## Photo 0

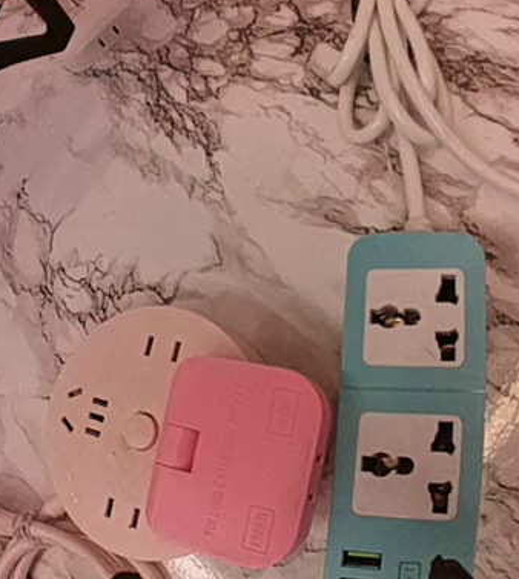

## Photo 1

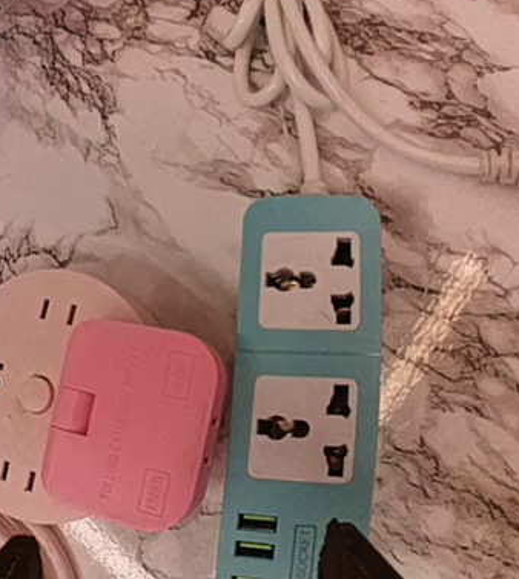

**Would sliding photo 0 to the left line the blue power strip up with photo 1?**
yes

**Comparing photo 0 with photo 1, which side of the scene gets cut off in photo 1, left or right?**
left

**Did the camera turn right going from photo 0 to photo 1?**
yes

